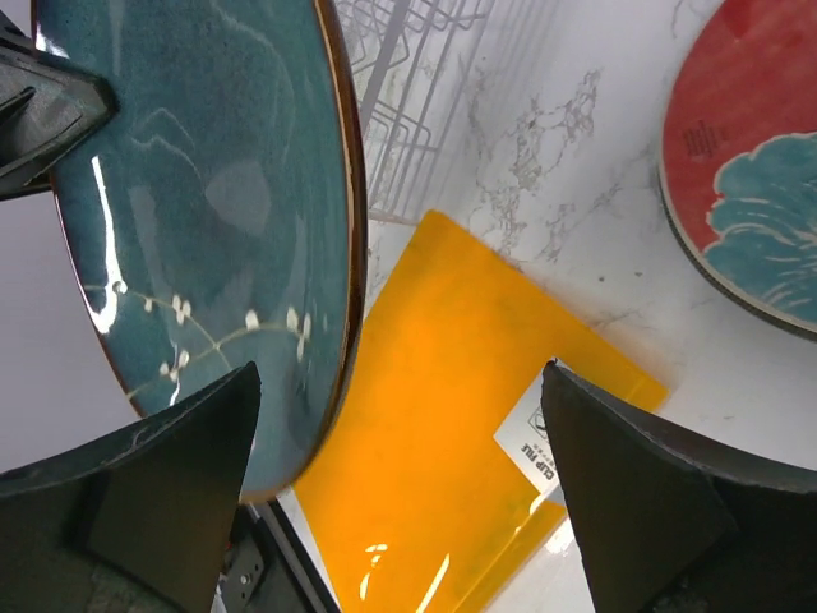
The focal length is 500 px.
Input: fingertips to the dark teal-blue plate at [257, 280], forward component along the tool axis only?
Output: 0.5 in
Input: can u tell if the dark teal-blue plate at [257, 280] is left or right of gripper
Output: left
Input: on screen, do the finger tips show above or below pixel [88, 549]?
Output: above
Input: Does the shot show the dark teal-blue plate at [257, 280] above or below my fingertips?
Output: above
